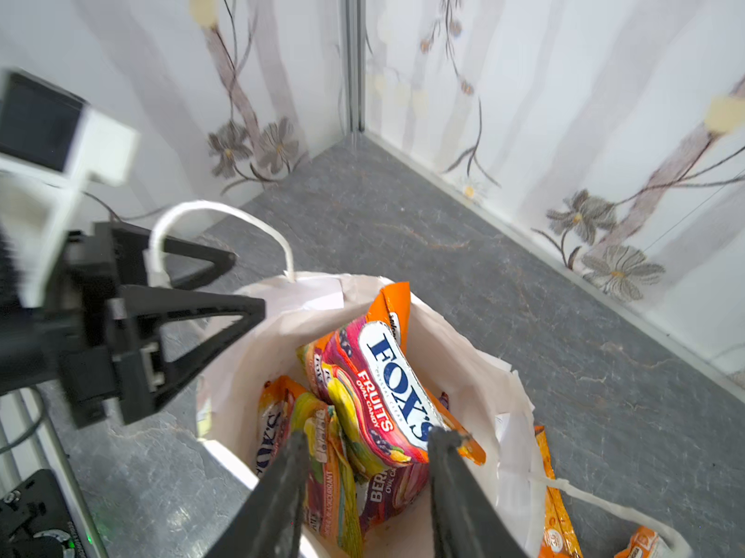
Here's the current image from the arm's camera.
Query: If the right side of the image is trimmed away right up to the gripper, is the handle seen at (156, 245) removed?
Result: No.
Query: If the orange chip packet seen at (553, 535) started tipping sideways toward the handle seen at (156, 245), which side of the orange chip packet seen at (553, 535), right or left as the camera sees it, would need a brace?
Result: Left.
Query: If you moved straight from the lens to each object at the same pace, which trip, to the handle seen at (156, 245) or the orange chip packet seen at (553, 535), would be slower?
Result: The orange chip packet.
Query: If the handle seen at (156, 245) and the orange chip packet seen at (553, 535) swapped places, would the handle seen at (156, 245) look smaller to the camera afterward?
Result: Yes.
